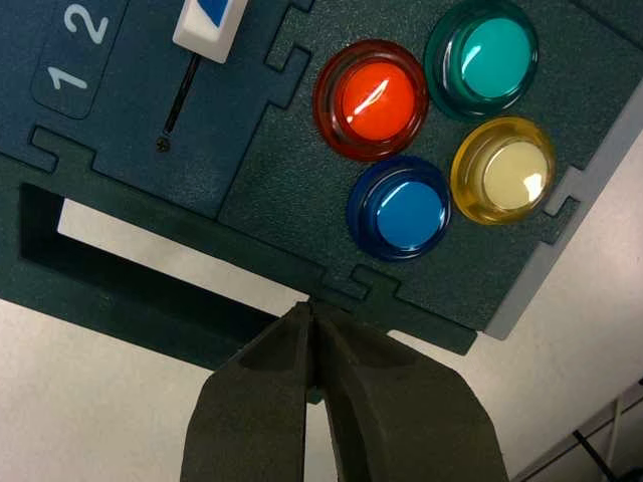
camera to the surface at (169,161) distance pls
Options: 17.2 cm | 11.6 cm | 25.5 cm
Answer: 11.6 cm
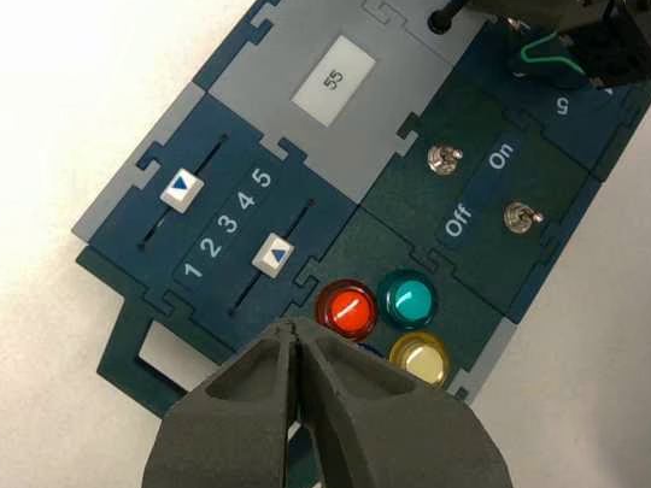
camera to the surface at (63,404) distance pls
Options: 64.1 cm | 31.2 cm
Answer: 31.2 cm
